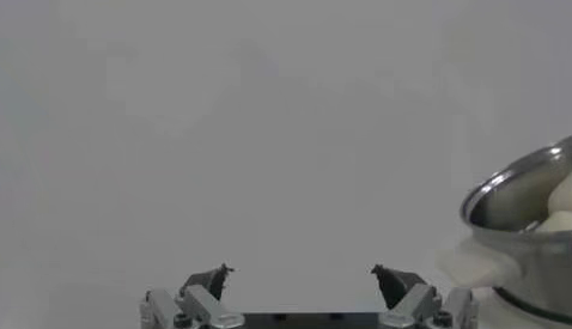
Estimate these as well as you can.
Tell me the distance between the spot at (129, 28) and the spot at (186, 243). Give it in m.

0.317 m

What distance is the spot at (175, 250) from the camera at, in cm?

57.3 cm

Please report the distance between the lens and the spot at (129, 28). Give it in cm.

55.9 cm

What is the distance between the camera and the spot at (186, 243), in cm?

57.2 cm

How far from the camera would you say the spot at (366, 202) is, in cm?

57.1 cm

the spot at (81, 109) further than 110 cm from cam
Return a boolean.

false

